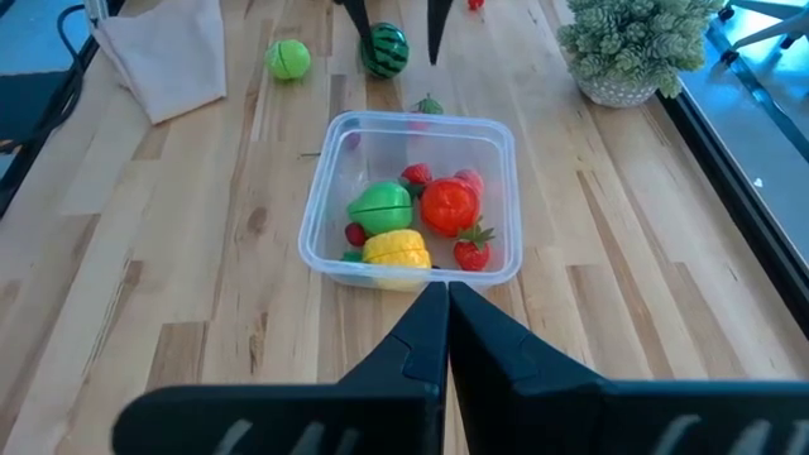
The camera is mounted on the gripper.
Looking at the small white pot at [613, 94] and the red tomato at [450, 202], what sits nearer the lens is the red tomato.
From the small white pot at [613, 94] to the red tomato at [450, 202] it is 10.1 in.
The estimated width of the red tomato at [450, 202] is 2.1 in.
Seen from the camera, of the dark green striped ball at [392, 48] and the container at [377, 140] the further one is the dark green striped ball.
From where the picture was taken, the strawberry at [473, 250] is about 14.2 in away.
